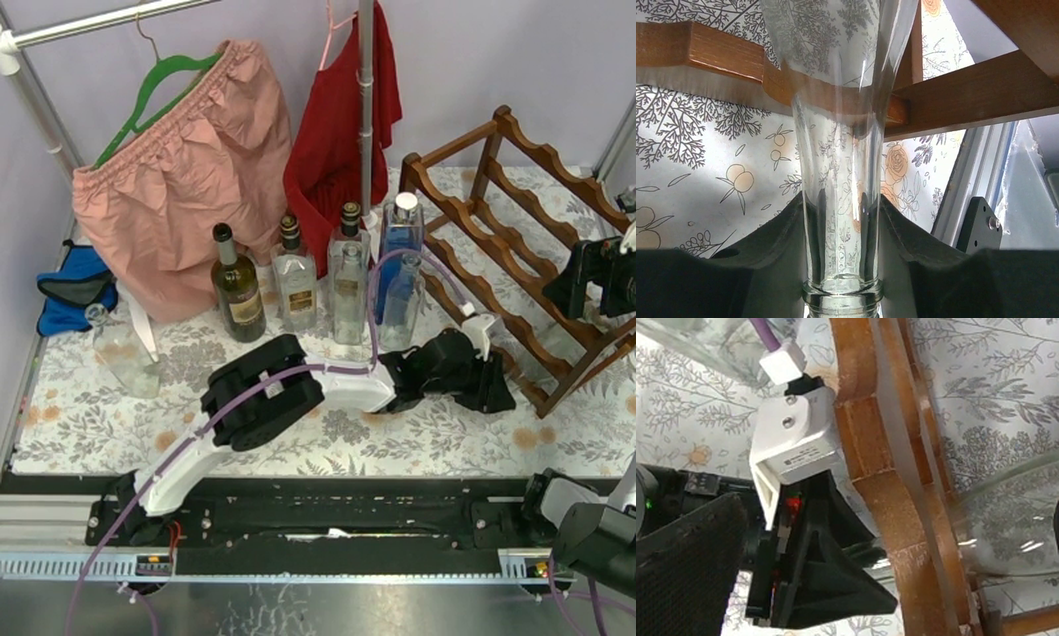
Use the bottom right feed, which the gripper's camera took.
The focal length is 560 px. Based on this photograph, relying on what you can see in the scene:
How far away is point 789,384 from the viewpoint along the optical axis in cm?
29.5

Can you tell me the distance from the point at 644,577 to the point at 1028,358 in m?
0.383

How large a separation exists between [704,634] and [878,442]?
0.079 meters

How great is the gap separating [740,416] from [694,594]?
37.3 centimetres

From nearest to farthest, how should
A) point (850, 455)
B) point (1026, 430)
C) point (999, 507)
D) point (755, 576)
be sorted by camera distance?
point (850, 455), point (755, 576), point (999, 507), point (1026, 430)

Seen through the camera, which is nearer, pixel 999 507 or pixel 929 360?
pixel 999 507

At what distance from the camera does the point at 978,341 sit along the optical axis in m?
0.431

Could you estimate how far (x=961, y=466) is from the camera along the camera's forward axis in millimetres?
429

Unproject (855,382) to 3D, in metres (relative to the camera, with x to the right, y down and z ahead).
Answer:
(0.003, -0.033, 0.192)

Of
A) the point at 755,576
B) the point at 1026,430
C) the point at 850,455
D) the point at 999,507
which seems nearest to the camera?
the point at 850,455

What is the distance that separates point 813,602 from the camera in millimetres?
362

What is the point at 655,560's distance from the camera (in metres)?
0.102

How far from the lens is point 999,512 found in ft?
1.222

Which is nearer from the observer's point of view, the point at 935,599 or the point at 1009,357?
the point at 935,599

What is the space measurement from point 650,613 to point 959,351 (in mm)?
377

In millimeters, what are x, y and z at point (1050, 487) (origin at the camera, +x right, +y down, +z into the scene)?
(134, 7, 354)

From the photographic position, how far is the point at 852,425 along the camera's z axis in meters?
0.180

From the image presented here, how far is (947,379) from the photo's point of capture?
0.436 metres

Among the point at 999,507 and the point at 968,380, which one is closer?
the point at 999,507

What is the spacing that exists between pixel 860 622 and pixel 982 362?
0.225 metres

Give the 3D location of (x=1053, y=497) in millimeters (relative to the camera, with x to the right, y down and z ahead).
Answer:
(135, 14, 354)

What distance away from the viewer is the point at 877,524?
0.620ft

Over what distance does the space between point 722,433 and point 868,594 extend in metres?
0.200
